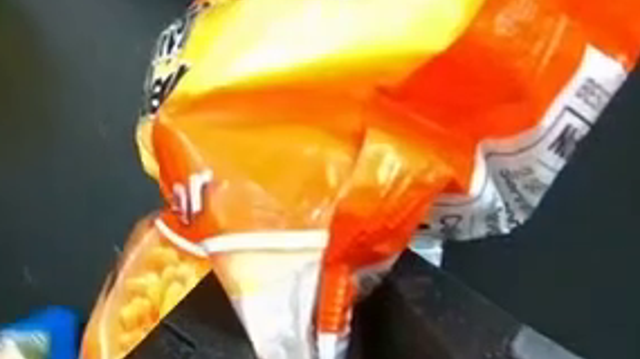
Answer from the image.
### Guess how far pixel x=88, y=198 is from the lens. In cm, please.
approx. 29 cm

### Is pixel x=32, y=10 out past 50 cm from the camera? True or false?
false

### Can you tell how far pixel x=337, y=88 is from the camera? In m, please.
approx. 0.09 m

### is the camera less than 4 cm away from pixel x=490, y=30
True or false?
false

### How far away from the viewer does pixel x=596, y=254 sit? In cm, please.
approx. 24 cm

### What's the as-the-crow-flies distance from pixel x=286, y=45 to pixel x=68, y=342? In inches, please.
approx. 8 in

